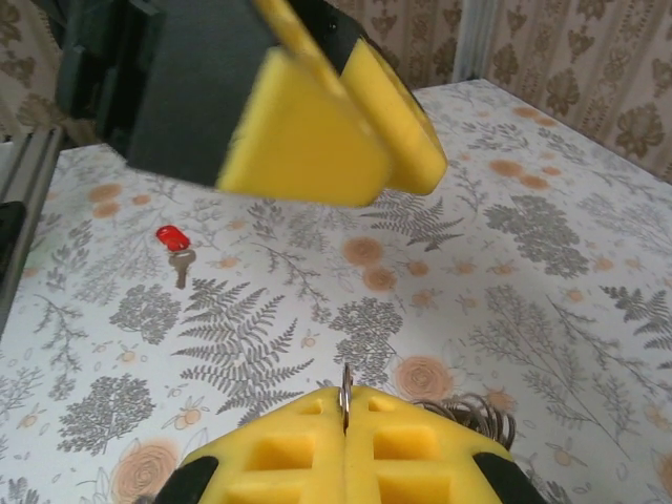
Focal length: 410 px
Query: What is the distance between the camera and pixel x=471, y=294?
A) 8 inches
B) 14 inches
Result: B
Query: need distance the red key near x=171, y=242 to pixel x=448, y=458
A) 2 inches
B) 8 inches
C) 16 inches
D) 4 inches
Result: C
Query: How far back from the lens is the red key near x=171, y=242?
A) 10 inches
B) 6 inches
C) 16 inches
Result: C
